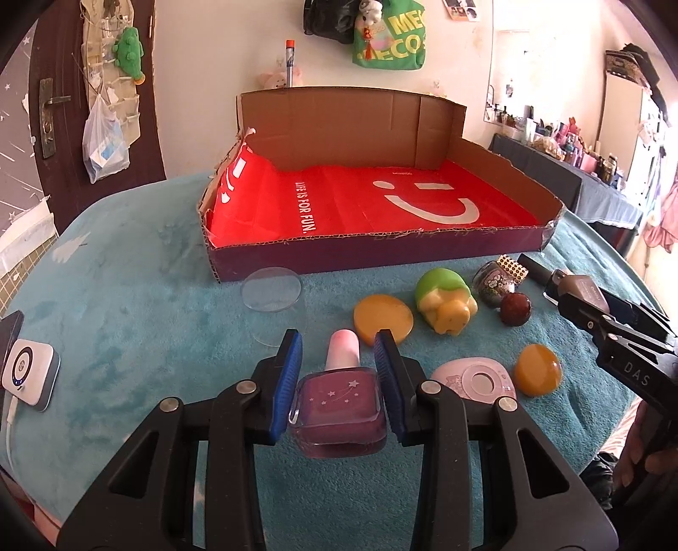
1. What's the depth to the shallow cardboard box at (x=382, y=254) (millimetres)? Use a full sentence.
The shallow cardboard box at (x=382, y=254) appears at a camera distance of 201 mm.
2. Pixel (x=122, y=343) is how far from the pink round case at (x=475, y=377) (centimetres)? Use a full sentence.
A string stretched from the pink round case at (x=475, y=377) to pixel (x=122, y=343) would measure 23.1 cm.
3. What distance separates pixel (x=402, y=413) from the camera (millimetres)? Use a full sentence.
Pixel (x=402, y=413) appears at a camera distance of 67 mm.
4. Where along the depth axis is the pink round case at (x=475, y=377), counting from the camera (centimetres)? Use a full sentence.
In camera coordinates, the pink round case at (x=475, y=377) has a depth of 11.4 cm.
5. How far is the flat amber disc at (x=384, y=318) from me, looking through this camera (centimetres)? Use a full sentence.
The flat amber disc at (x=384, y=318) appears at a camera distance of 15.5 cm.
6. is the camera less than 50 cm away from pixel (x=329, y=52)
No
